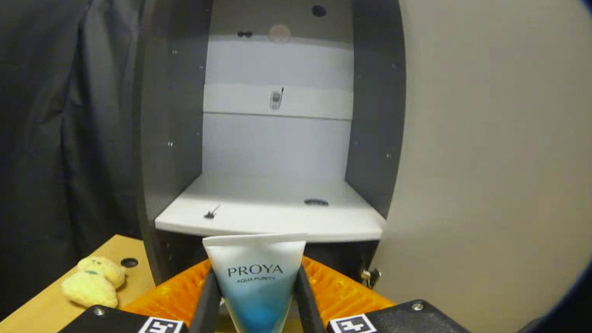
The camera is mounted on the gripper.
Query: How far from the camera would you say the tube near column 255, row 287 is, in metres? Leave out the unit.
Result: 0.120
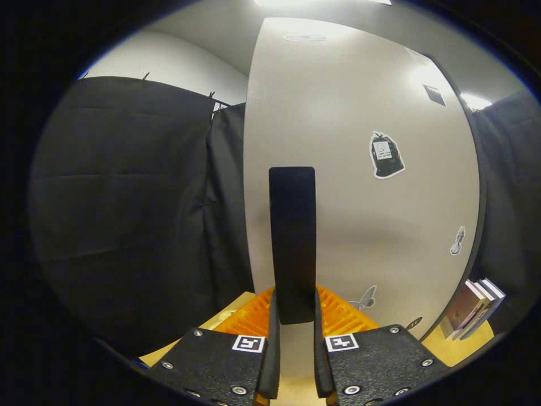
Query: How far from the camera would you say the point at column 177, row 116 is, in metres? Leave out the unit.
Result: 0.862
